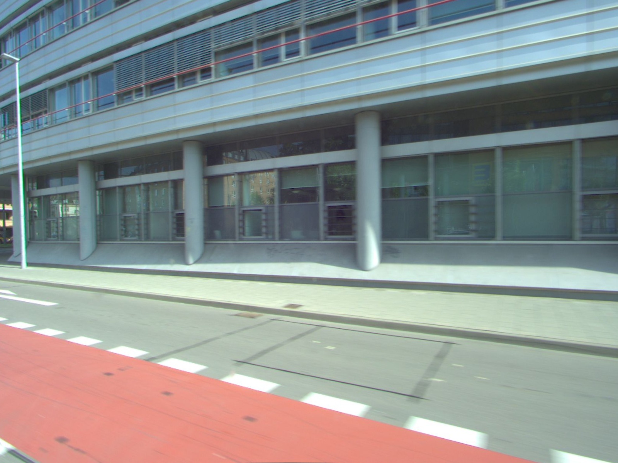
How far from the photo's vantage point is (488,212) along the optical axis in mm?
9409

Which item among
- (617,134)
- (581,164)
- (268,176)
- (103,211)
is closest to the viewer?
(617,134)

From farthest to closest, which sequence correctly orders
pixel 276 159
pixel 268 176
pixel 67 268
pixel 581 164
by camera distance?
pixel 67 268, pixel 268 176, pixel 276 159, pixel 581 164

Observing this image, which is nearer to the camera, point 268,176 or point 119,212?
point 268,176

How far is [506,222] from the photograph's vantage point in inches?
367

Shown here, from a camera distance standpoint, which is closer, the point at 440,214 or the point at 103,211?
the point at 440,214

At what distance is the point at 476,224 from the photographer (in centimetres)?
953

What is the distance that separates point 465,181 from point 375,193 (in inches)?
89.5

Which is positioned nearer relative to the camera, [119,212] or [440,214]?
[440,214]

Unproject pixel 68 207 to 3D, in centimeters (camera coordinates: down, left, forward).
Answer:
(-127, 1334, 2037)

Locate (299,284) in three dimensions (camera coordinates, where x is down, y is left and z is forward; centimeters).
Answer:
(138, 27, 1034)

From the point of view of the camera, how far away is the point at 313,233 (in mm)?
11335

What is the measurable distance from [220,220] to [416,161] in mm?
6513

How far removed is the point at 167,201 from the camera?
1424 centimetres

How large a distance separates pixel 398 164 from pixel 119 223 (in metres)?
11.2

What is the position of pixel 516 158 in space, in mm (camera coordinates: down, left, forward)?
(-1683, -4949, 9402)

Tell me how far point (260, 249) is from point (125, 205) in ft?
23.9

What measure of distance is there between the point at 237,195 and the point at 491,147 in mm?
7343

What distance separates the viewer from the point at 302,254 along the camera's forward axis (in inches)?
430

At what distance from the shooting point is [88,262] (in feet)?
48.4

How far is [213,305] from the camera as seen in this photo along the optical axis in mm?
8286

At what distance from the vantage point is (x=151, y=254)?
44.4ft

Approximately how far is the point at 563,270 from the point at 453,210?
2674 millimetres
